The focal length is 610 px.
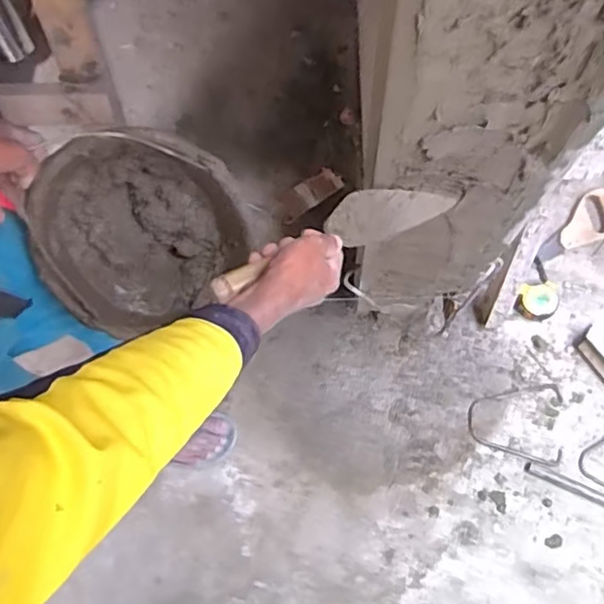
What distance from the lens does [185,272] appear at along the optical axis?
29.71 inches

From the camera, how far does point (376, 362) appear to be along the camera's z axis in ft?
4.13

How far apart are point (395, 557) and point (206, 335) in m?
0.87

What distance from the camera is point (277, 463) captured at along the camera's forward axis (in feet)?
4.01

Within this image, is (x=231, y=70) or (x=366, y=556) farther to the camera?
(x=231, y=70)

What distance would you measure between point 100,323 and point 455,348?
80.1cm

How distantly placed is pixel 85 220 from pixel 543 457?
3.142 ft

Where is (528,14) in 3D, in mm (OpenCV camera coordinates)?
(152, -193, 409)

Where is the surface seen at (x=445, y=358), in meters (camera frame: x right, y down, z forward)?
(0.295, 0.115, 1.248)

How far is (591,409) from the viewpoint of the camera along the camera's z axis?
120.7cm

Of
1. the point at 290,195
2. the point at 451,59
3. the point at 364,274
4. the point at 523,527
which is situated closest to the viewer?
the point at 451,59

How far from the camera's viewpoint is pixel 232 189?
674mm

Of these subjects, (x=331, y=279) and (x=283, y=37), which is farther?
(x=283, y=37)

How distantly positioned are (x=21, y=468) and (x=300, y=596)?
973mm

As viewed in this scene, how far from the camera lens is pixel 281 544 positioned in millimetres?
1180

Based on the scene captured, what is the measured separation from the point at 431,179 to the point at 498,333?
2.354ft

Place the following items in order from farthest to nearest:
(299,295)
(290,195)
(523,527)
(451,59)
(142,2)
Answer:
(142,2)
(290,195)
(523,527)
(299,295)
(451,59)

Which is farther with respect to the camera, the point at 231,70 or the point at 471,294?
the point at 231,70

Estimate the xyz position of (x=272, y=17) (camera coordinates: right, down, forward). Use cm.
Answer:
(-7.1, -68.4, 146.7)

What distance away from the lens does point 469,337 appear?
1262mm

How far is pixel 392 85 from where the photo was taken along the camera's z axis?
45.7 centimetres

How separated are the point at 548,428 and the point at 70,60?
3.609 ft

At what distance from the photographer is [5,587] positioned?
28.6 cm
